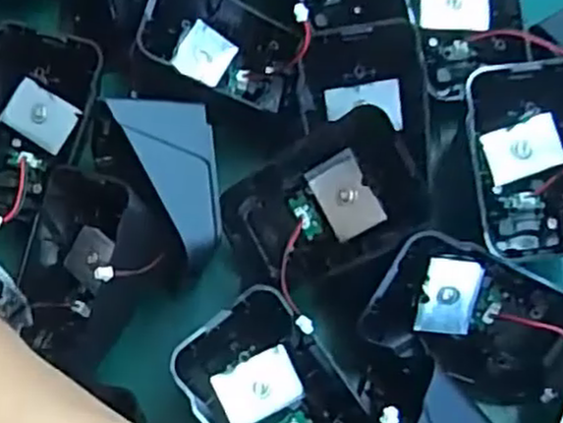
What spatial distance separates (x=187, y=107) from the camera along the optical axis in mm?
269

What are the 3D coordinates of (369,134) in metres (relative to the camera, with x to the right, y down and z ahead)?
(0.027, -0.024, 0.242)

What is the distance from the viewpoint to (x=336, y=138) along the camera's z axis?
9.79 inches

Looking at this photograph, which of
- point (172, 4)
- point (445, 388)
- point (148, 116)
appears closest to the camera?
point (445, 388)

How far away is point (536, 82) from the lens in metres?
0.279

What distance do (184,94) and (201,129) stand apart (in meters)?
0.014

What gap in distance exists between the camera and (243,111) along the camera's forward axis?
278 millimetres

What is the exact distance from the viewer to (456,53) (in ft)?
1.024

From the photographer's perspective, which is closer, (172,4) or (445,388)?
(445,388)

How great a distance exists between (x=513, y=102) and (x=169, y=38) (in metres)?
0.129

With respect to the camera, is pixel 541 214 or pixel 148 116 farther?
pixel 541 214

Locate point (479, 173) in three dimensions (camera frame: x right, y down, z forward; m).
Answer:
(0.072, -0.013, 0.284)

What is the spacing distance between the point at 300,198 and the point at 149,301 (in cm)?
6.7

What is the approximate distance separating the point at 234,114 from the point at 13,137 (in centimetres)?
8.7

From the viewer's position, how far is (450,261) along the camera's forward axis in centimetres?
25.5

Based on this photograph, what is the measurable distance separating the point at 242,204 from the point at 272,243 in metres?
0.020

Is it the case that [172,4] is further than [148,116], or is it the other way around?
[172,4]

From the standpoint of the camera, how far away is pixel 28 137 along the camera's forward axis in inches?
10.86

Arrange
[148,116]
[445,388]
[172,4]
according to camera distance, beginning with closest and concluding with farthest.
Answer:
[445,388] → [148,116] → [172,4]

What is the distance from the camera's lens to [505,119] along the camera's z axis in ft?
0.933

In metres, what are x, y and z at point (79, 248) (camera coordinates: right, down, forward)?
(-0.074, 0.013, 0.261)

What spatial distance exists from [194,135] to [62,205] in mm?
53

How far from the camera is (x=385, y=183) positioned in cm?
24.7
